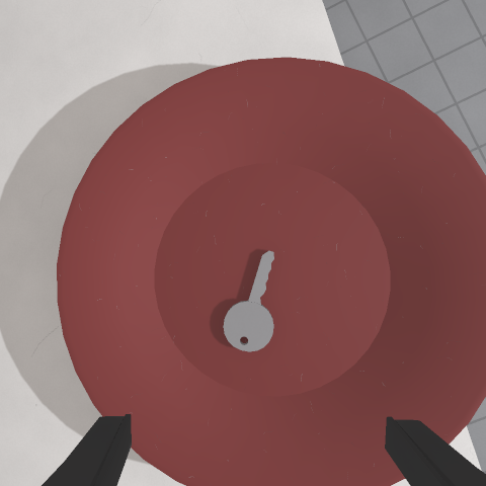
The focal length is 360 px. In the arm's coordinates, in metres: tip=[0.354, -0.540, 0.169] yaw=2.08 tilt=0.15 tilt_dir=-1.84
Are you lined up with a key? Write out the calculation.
Key: at (251, 314)
Where the gripper would land: (256, 339)
Offset right in the picture ~ -0.002 m
Offset up in the picture ~ 0.011 m
Picture right, in the arm's axes = (cos(yaw), sin(yaw)) = (cos(2.08), sin(2.08)) = (-0.487, 0.873)
Picture up, in the arm's axes = (-sin(yaw), cos(yaw)) = (-0.873, -0.487)
Move = offset right * picture right + offset up * picture up = -0.002 * (-0.487, 0.873) + 0.011 * (-0.873, -0.487) = (-0.009, -0.007) m
Goal = tip + move = (0.354, -0.540) + (-0.009, -0.007) = (0.345, -0.547) m
Length of the move = sqrt((-0.009)**2 + (-0.007)**2) = 0.011 m
Lined up (within 0.02 m)? 0.011 < 0.02, so yes
